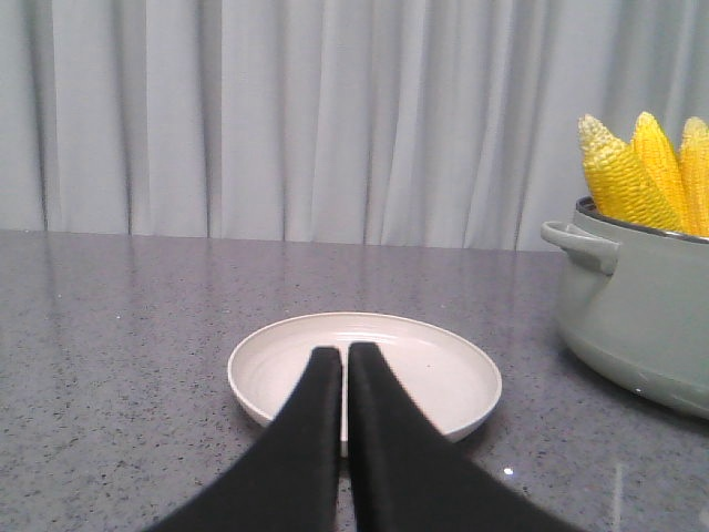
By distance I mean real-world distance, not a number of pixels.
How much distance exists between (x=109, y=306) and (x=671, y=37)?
0.828m

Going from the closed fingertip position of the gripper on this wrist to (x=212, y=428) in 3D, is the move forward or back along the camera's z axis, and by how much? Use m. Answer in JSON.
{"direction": "forward", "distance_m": 0.243}

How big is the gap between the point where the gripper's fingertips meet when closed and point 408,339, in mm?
363

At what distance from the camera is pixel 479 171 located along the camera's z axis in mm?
833

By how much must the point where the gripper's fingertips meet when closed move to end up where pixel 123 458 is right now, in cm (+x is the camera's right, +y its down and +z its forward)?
(-13.2, 9.9, 21.0)

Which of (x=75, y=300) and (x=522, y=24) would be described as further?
(x=522, y=24)

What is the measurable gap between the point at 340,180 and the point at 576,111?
14.15 inches

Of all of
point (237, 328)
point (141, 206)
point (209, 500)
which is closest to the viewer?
point (209, 500)

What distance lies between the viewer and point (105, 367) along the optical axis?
1.438ft

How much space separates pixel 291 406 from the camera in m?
0.090

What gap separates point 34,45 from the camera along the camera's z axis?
2.667ft

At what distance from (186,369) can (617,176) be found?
1.207ft

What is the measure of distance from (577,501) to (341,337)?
222 millimetres

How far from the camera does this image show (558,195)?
0.845 m

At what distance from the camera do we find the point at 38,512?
0.932ft

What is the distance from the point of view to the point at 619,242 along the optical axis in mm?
403

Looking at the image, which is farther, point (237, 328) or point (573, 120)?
point (573, 120)

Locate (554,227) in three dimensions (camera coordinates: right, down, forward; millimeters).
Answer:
(175, -12, 462)

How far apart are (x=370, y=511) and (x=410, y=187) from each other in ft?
2.562

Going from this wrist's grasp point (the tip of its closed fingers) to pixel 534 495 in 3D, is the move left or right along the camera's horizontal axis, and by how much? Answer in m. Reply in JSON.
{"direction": "right", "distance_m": 0.107}

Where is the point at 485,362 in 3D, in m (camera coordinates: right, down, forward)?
(0.106, 0.091, 0.415)

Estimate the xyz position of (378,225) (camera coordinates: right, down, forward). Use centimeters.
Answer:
(5.4, -2.6, 86.7)

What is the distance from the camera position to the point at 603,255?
40.5 cm

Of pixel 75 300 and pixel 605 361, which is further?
pixel 75 300

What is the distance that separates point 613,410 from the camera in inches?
16.00

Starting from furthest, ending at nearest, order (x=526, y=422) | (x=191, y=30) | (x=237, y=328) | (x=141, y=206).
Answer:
(x=141, y=206) > (x=191, y=30) > (x=237, y=328) > (x=526, y=422)

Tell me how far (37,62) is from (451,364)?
2.479 ft
